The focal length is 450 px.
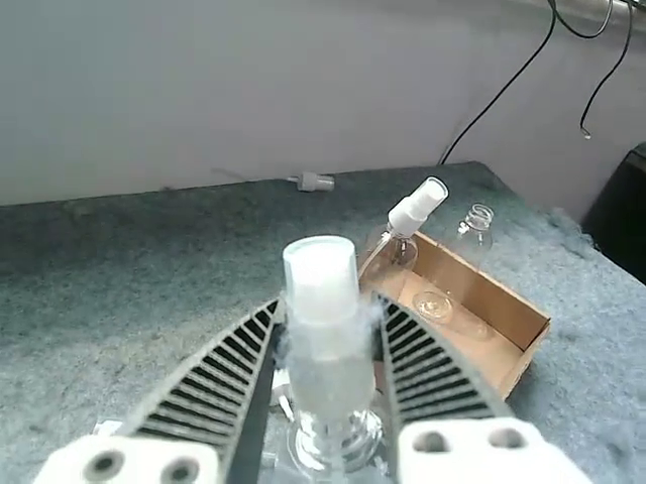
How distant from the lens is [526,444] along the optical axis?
72 millimetres

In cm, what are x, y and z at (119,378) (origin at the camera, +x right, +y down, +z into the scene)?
(-13.3, 9.0, 29.7)

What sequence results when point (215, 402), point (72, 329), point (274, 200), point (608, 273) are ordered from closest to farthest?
point (215, 402)
point (72, 329)
point (274, 200)
point (608, 273)

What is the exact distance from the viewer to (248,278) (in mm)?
401

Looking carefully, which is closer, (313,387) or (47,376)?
(313,387)

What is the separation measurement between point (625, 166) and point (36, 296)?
1.183 metres

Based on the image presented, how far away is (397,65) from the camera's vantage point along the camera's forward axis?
540mm

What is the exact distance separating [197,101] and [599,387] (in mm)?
445

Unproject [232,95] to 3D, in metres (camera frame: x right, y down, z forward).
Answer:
(-0.090, -0.143, 0.453)

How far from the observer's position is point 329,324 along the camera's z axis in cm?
11.3

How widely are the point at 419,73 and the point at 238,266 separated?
340 mm

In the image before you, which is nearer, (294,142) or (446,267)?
(446,267)

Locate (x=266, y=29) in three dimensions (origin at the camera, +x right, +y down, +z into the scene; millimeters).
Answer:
(-53, -196, 428)

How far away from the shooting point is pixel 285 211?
19.64 inches

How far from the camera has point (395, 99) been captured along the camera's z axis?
1.883ft

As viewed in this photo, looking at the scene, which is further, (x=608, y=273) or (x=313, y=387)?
(x=608, y=273)

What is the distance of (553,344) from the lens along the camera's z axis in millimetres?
428

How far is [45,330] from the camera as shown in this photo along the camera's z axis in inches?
12.34

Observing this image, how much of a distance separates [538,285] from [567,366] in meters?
0.114

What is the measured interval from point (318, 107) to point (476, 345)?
0.305m

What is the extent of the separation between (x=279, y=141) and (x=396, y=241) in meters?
0.245

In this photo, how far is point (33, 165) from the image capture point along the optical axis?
1.290ft

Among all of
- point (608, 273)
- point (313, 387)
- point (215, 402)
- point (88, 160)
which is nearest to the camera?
point (215, 402)
